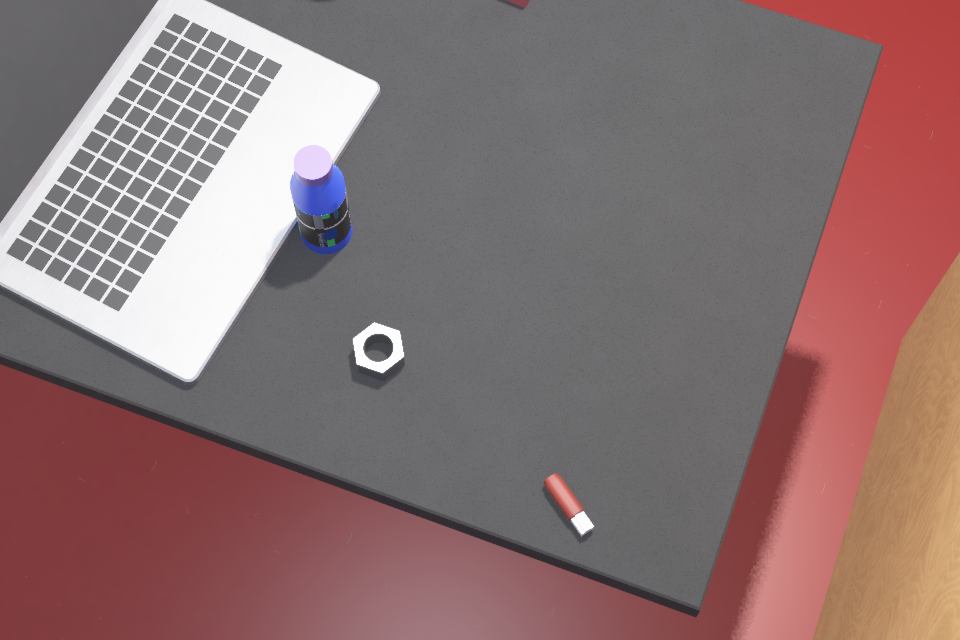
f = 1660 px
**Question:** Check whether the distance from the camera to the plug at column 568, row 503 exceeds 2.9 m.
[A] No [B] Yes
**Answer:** [A]

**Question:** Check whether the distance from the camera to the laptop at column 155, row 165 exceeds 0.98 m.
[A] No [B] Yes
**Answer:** [B]

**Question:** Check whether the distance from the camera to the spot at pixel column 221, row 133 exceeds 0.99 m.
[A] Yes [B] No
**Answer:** [A]

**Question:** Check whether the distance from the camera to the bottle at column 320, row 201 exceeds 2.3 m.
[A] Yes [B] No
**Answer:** [B]

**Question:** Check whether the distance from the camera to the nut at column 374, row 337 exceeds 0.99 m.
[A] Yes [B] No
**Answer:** [A]

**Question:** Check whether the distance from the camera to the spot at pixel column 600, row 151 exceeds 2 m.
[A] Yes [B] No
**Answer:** [B]

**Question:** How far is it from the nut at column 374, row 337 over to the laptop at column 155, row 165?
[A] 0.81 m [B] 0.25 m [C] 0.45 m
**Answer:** [B]

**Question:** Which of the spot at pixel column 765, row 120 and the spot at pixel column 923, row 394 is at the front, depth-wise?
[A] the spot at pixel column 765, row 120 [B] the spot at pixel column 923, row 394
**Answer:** [A]

